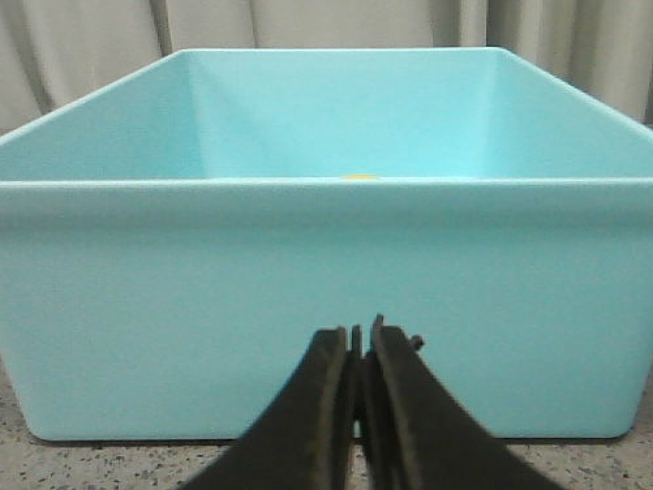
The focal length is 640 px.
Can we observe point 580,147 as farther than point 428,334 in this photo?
Yes

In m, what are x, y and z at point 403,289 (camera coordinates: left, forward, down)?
(-0.024, 0.199, 0.014)

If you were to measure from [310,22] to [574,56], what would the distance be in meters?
0.289

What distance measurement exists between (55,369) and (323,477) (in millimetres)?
174

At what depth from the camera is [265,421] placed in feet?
0.279

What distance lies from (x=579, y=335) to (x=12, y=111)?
65.4cm

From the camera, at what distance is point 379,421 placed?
10.1 cm

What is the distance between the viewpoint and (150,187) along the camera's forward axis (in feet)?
0.609

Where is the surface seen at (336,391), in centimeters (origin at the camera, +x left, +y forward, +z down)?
(-0.2, 9.8, 2.2)

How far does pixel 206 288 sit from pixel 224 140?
308 mm

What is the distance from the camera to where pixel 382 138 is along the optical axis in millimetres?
487

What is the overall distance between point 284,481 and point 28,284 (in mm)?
161

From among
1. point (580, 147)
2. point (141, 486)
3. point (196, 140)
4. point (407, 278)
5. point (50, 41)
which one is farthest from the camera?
point (50, 41)

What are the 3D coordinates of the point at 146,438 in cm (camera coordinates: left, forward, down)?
(6.4, 23.5, 6.9)

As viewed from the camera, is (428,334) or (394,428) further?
(428,334)

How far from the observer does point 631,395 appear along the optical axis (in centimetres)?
21.7

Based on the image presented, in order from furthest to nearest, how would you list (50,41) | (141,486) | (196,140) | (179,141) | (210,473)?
(50,41), (196,140), (179,141), (141,486), (210,473)

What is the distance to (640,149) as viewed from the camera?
0.230 meters

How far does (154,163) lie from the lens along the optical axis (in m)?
0.389

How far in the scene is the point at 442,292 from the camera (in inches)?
7.85

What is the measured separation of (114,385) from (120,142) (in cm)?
15.8

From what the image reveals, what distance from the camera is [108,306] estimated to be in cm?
20.7

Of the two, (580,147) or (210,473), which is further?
(580,147)
